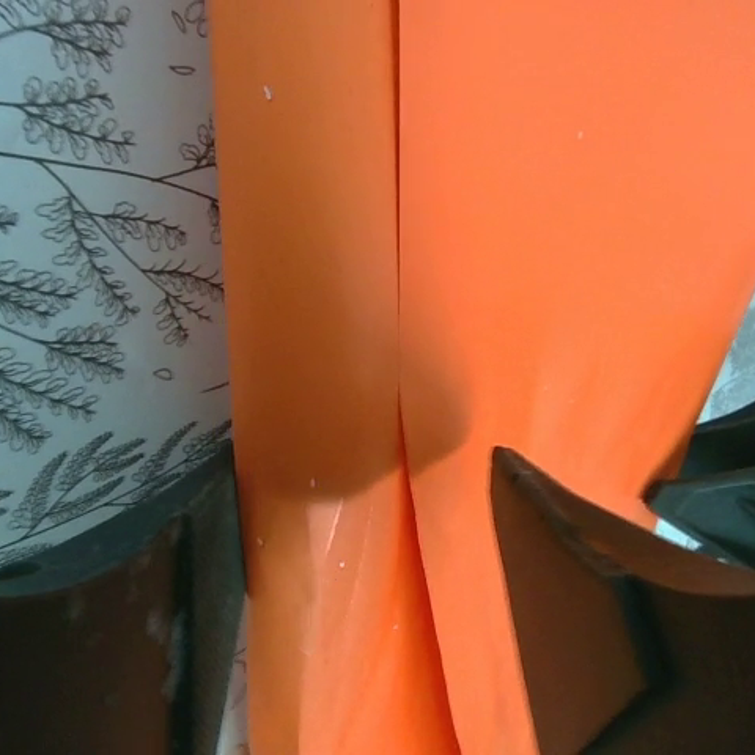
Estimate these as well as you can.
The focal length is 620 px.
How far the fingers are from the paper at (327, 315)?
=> The paper at (327, 315) is 4.1 centimetres away.
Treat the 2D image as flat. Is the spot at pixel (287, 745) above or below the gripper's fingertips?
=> In the 2D image, the spot at pixel (287, 745) is below the gripper's fingertips.
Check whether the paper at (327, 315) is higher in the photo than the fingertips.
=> Yes.
